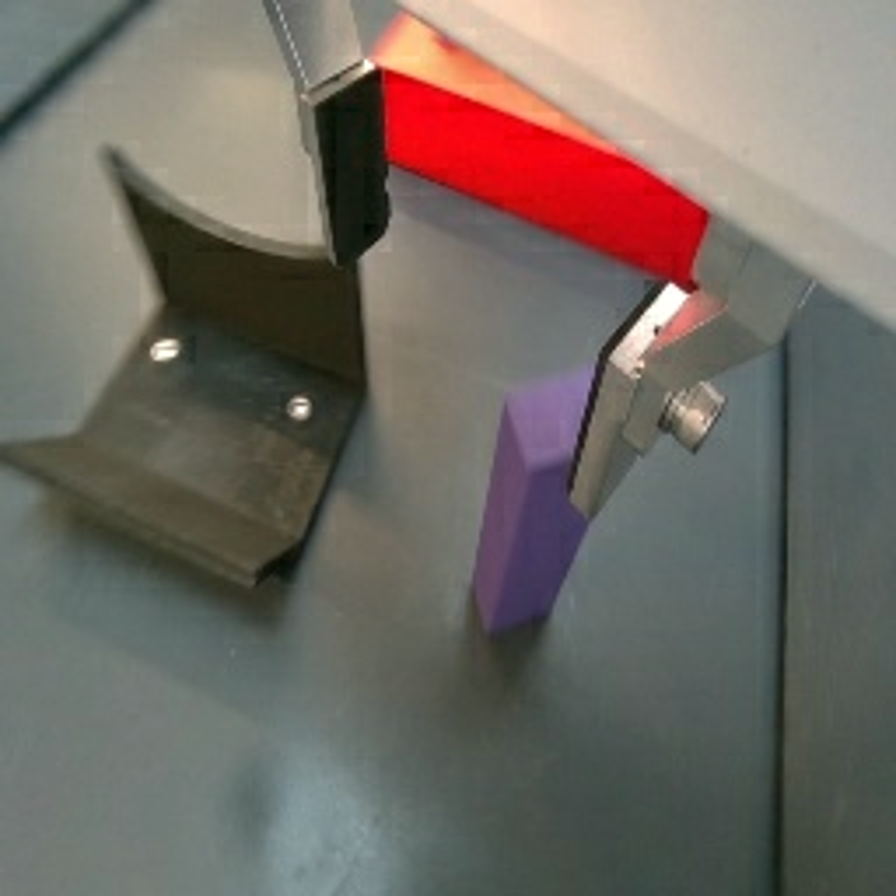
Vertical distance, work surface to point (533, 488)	9.2 centimeters.
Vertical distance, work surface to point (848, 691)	2.5 centimeters.
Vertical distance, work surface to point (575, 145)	4.6 centimeters.
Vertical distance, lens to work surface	22.7 centimeters.
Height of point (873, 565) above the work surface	3.2 centimeters.
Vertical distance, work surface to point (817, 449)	1.7 centimeters.
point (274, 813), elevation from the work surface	0.0 centimeters.
